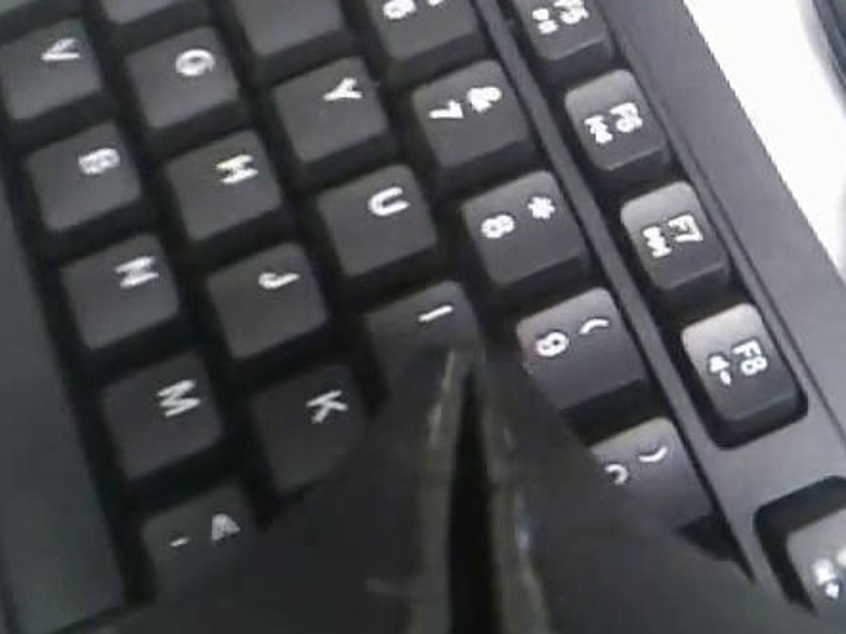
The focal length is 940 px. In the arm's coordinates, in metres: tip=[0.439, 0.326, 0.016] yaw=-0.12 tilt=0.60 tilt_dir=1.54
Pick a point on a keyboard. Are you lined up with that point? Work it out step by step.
Keyboard: at (254, 86)
Where the gripper would land, going straight down: (468, 465)
Error right in the picture ≈ -0.033 m
Error up in the picture ≈ 0.055 m
Picture right, in the arm's axes = (cos(yaw), sin(yaw)) = (cos(-0.12), sin(-0.12)) = (0.993, -0.120)
Picture up, in the arm's axes = (-sin(yaw), cos(yaw)) = (0.120, 0.993)
Move = error right * picture right + error up * picture up = -0.033 * (0.993, -0.120) + 0.055 * (0.120, 0.993) = (-0.026, 0.059) m
New position = tip + move = (0.439, 0.326) + (-0.026, 0.059) = (0.413, 0.385) m
Length of the move = sqrt((-0.026)^2 + 0.059^2) = 0.064 m
Lined up (within 0.02 m)? 0.064 >= 0.02, so no
